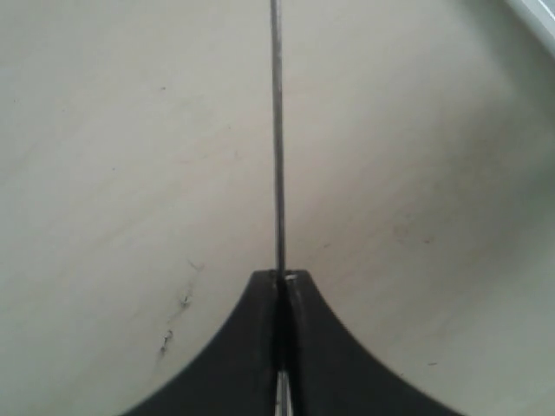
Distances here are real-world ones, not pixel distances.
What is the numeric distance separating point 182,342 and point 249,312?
172 millimetres

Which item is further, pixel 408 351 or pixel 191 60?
pixel 191 60

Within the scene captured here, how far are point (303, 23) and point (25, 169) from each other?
19.0 centimetres

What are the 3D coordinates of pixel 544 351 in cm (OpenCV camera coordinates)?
(14.0, 8.5, 22.5)

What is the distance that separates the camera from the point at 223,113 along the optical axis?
25.4 cm

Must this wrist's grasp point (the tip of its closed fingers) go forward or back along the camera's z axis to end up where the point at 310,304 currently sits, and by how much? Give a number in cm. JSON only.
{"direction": "back", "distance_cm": 2.5}

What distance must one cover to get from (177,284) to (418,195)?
0.146 meters

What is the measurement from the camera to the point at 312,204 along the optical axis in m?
0.243

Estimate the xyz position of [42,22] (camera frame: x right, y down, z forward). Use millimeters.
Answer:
(-147, -105, 271)

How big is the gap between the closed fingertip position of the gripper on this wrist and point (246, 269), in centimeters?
12.7

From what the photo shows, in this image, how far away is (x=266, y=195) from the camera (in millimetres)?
247

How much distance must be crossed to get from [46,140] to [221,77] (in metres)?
0.114

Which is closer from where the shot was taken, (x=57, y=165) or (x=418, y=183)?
(x=418, y=183)

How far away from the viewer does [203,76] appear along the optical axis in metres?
0.257

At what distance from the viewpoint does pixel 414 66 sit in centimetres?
24.4

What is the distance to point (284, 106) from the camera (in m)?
0.250

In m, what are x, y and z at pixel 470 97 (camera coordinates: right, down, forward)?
(0.108, -0.051, 0.240)

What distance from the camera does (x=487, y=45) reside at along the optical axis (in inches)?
9.49

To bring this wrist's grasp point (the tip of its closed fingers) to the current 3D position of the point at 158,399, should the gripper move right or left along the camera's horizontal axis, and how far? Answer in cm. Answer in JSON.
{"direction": "left", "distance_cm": 1.9}

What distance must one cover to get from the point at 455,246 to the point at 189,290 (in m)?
0.151

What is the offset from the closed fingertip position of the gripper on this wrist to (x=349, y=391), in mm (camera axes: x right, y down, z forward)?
(9, -2, -55)

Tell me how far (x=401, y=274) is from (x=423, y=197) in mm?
44

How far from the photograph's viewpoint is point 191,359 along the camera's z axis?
9.62 inches

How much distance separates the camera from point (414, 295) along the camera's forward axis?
0.234 meters
